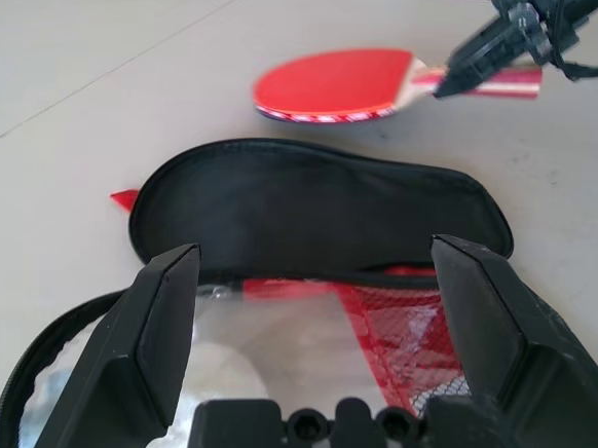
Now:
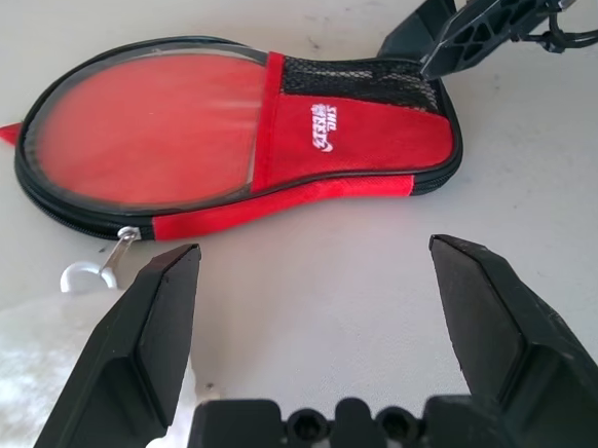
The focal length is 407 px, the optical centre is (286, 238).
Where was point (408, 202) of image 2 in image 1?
hidden
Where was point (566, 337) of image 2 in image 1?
on the gripper
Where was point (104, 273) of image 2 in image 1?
hidden
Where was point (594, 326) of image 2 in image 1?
out of view
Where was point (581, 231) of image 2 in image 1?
out of view
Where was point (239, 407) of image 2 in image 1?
on the gripper
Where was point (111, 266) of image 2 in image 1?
hidden
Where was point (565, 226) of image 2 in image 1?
out of view
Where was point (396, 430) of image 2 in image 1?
on the gripper
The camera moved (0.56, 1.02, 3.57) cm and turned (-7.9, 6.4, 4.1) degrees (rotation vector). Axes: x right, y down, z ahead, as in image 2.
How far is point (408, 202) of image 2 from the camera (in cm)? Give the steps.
Same point in image 1: hidden, so can't triangulate
Depth by eye ≈ 25.0 cm
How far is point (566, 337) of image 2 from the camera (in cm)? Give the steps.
Same point in image 1: it moves with the camera, so can't triangulate
Depth by eye ≈ 7.2 cm
